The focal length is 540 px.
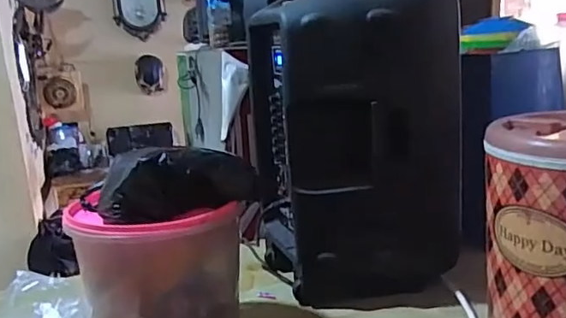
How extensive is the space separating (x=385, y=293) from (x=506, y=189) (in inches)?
15.01

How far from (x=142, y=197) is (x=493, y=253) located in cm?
50.0

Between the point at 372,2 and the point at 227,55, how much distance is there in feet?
2.132

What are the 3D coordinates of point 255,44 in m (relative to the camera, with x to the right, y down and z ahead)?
(-0.053, -0.221, 1.039)

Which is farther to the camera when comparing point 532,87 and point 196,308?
point 532,87

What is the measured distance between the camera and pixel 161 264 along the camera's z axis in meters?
0.780

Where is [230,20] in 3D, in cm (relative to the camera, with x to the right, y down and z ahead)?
(-15.4, -40.7, 158.9)

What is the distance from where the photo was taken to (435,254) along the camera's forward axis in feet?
3.410

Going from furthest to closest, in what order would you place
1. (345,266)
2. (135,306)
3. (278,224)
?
(278,224) > (345,266) > (135,306)

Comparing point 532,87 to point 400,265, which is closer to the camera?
point 400,265

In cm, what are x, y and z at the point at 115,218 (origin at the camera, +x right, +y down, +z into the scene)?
(-22.6, 8.0, 73.3)

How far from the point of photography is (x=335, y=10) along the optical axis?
862 millimetres

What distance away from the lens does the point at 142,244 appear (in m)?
0.767

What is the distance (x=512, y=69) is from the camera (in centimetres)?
114.4

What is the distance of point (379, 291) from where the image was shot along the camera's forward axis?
1017 mm

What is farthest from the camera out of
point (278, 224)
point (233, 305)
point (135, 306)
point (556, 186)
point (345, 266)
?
point (278, 224)

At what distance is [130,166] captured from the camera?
0.744 metres

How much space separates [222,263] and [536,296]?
1.420ft

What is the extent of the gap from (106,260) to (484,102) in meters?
0.765

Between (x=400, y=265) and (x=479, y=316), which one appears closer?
(x=479, y=316)

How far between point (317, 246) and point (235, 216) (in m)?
0.212

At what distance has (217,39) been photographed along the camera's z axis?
62.77 inches

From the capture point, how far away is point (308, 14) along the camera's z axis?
0.866 metres
